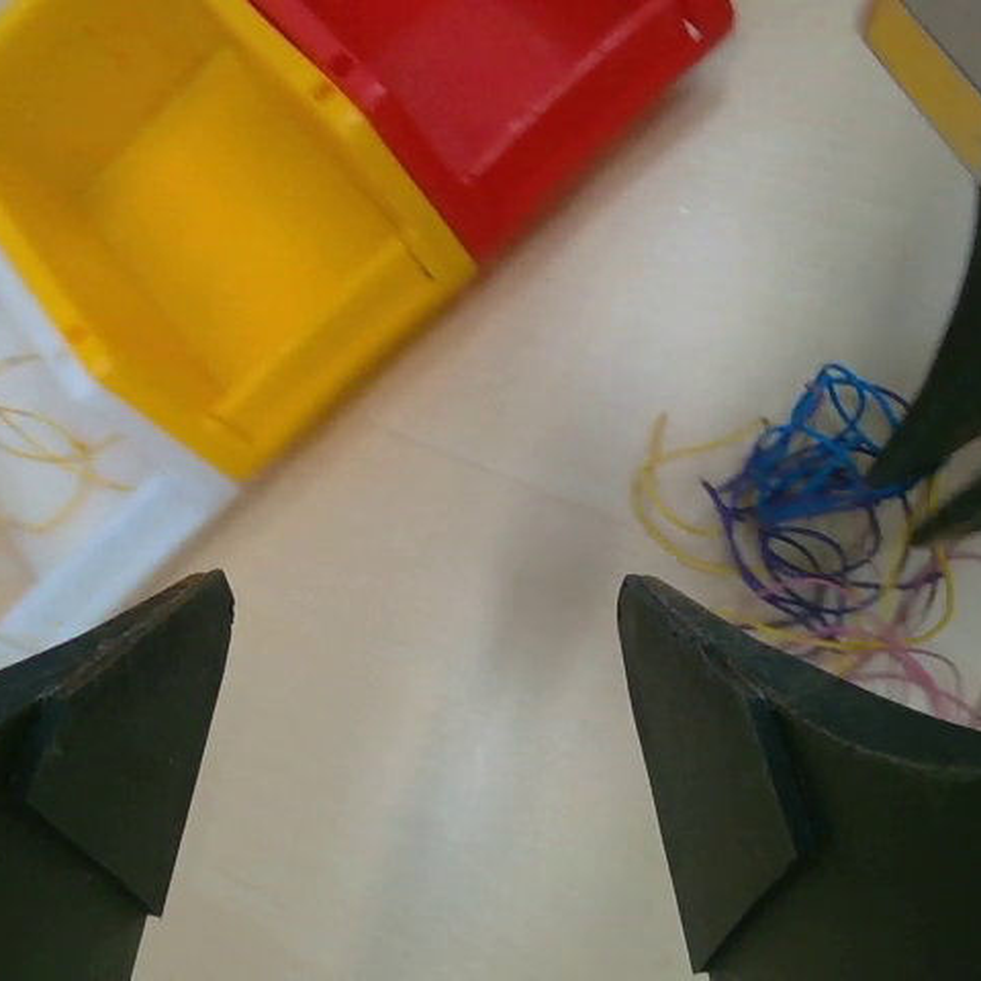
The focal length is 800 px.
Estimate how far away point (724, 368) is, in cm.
29.0
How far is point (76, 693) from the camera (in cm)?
9.3
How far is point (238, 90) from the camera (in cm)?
34.7
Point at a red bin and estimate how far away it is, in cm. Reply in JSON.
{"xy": [495, 97], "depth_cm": 31.8}
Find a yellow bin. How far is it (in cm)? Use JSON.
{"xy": [209, 219], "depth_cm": 34.5}
